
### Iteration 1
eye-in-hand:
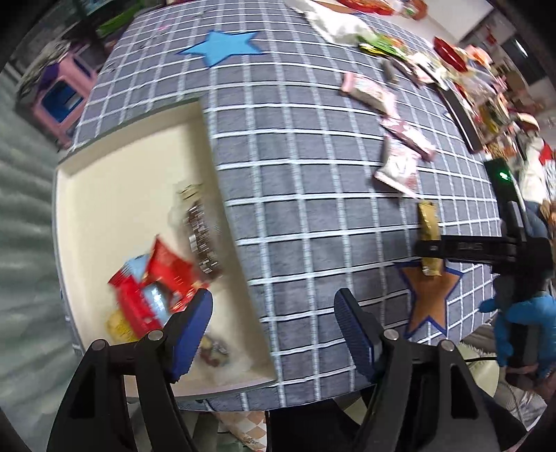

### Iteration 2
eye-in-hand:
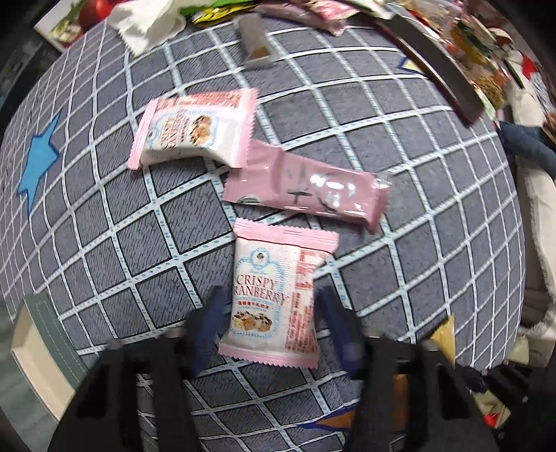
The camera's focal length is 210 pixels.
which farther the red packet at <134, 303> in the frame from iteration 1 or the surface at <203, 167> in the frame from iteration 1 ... the surface at <203, 167> in the frame from iteration 1
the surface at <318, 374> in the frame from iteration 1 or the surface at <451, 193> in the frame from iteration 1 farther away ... the surface at <451, 193> in the frame from iteration 1
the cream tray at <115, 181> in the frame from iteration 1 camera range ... 19 cm
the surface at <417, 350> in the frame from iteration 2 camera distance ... 6 cm
